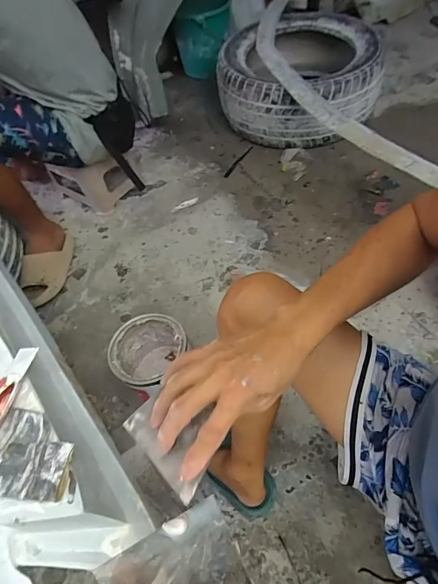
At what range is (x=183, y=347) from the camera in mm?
758

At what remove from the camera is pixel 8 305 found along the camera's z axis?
2.545 feet

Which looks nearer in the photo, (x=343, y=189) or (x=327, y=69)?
(x=343, y=189)

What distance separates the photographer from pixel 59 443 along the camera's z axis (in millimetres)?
492

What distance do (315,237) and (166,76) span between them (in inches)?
40.81

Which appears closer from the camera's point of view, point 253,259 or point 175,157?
point 253,259

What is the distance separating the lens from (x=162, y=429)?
314mm

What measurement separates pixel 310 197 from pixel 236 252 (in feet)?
1.086

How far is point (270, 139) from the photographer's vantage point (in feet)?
4.514

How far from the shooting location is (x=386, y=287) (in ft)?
1.312

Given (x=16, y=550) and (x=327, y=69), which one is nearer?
(x=16, y=550)

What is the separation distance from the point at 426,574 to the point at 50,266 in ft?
3.568

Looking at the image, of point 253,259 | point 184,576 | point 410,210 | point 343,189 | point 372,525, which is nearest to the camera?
point 184,576

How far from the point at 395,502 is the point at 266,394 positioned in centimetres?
26.9

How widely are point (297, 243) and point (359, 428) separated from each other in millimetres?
709

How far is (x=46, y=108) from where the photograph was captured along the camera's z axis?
101.4cm

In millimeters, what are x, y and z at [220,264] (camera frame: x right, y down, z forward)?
(5, -79, 1114)

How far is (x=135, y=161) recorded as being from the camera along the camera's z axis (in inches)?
57.80

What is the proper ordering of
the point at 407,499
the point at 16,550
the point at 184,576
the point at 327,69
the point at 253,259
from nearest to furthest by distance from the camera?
1. the point at 184,576
2. the point at 407,499
3. the point at 16,550
4. the point at 253,259
5. the point at 327,69

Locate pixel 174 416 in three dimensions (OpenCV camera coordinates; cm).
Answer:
(-3.7, 10.6, 31.1)

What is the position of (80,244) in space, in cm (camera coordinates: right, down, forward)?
(-44.0, -15.0, 122.7)

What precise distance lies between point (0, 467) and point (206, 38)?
1.669 metres

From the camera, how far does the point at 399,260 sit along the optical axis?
15.51 inches
